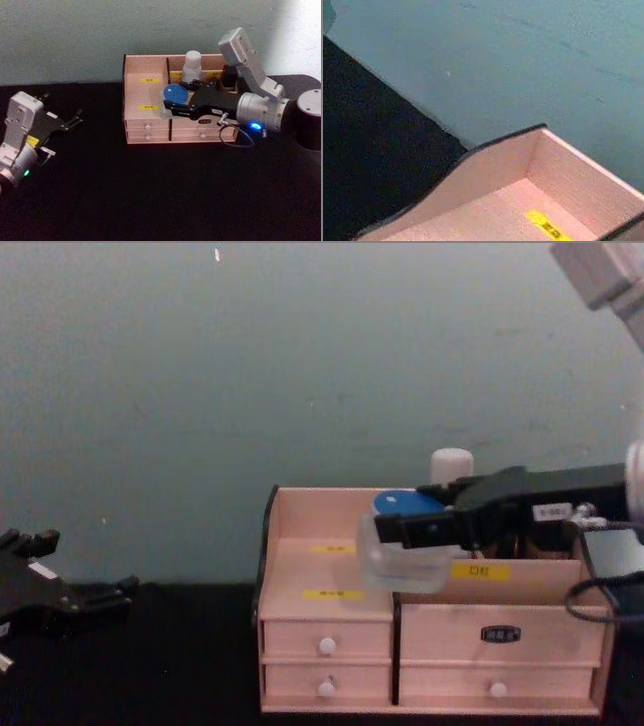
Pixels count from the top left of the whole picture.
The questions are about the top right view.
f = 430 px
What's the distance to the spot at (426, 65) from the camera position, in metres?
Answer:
0.595 m
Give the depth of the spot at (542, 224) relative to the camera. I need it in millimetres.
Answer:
350 mm
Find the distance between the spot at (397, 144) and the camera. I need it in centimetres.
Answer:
54.0 cm
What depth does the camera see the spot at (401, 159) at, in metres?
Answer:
0.518 m
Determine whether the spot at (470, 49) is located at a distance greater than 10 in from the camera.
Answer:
Yes
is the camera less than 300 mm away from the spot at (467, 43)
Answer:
No
